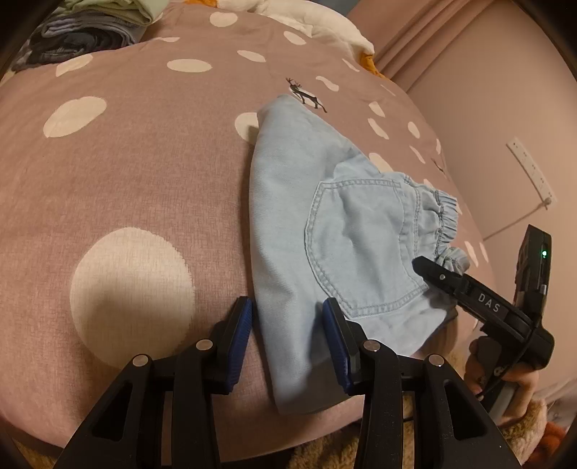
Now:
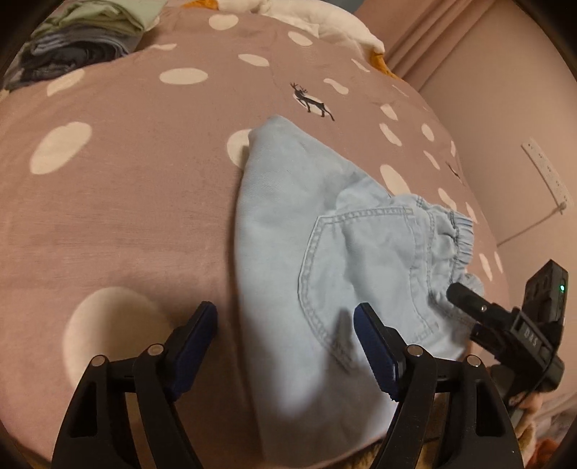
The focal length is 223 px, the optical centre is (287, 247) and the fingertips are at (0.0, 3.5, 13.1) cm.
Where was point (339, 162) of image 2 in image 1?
[339, 138]
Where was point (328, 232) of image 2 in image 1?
[328, 196]
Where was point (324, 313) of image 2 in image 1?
[325, 263]
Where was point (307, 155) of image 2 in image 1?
[312, 129]
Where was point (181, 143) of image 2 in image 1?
[193, 118]
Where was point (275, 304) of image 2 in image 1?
[285, 248]
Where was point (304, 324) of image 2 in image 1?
[309, 270]
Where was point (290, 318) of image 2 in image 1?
[297, 263]
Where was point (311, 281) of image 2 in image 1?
[314, 235]
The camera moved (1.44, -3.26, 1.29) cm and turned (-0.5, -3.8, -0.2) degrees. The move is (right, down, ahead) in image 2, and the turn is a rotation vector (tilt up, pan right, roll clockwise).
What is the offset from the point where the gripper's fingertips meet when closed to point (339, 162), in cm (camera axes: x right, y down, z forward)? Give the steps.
In image 1: (339, 138)
Lens distortion: too large to triangulate
Depth: about 15.6 cm
Right of the camera: about 4.0 cm
Down from the camera: about -6.4 cm
Offset = (right, down, depth) - fingertips = (4.0, -6.4, 15.6) - (0.0, 3.5, 13.1) = (4.0, -9.9, 2.5) cm
Would the fingertips close on that exact spot? no
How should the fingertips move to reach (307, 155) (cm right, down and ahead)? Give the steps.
In image 1: (312, 129)
Lens distortion: too large to triangulate
Depth: about 14.7 cm
Right of the camera: about 1.4 cm
Down from the camera: about -6.5 cm
Offset = (right, down, depth) - fingertips = (1.4, -6.5, 14.7) - (0.0, 3.5, 13.1) = (1.4, -10.0, 1.6) cm
Would the fingertips close on that exact spot? no
